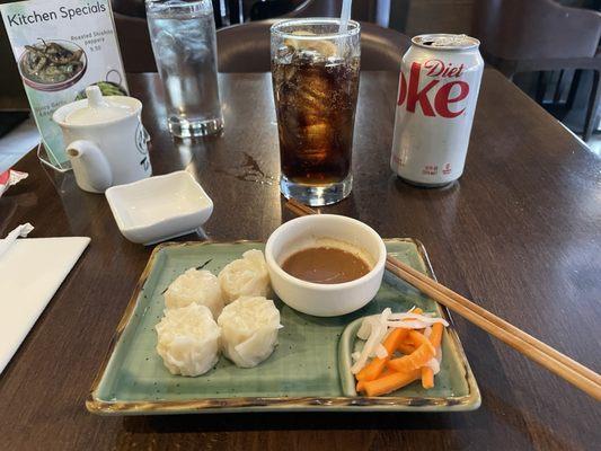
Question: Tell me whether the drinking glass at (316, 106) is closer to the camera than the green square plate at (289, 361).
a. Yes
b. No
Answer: b

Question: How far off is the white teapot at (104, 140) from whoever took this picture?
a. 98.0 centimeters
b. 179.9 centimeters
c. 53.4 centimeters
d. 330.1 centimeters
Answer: c

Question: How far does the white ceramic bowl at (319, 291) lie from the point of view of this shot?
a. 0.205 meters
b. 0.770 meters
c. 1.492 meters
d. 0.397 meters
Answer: d

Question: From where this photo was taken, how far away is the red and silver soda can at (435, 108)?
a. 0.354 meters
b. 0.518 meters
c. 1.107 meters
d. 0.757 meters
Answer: b

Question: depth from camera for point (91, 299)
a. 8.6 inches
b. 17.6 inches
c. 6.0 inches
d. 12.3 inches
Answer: b

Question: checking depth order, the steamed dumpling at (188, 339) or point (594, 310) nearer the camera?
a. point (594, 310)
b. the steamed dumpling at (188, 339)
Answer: b

